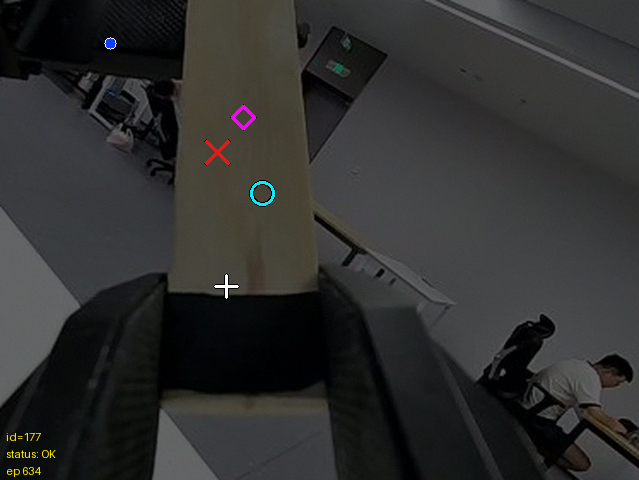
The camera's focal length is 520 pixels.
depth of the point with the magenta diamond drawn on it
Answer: 12.4 cm
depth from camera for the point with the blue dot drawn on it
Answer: 14.0 cm
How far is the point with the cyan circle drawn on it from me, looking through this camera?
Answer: 11.4 cm
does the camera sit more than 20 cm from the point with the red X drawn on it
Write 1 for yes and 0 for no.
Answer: 0
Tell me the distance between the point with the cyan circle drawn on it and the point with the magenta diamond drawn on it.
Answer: 2.3 cm
